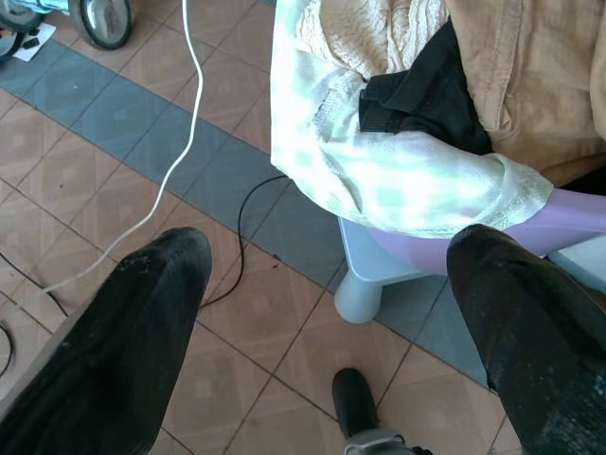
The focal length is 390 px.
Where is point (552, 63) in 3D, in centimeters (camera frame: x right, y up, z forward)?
(11.5, 7.7, 17.6)

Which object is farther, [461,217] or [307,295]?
[307,295]

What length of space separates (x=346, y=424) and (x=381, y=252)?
0.38 meters

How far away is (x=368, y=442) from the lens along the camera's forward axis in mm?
387

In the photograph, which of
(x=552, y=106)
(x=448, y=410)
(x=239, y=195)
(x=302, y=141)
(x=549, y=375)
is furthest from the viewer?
(x=239, y=195)

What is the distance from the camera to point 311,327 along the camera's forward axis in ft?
2.58

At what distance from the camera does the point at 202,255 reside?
0.324ft

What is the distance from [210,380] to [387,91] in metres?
0.74

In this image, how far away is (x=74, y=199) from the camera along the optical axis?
0.91 m

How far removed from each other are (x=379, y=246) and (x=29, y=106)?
101.2cm

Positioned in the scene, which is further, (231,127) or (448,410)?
(231,127)

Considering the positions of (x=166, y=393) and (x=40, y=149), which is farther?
(x=40, y=149)

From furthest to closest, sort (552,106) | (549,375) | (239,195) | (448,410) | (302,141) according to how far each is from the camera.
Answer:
(239,195) → (448,410) → (302,141) → (552,106) → (549,375)

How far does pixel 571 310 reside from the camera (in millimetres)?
61

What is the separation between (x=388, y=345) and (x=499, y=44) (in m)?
0.67

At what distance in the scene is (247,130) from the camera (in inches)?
35.71

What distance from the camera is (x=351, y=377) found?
0.72m

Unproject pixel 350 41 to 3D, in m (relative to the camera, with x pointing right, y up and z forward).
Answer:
(0.023, 0.098, 0.198)

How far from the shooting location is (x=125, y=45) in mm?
999

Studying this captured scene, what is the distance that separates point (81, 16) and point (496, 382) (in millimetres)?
1131

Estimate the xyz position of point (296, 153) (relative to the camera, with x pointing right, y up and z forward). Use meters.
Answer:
(-0.006, 0.046, 0.236)

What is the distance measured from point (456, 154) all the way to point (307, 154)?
85mm

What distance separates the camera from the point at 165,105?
0.94 meters
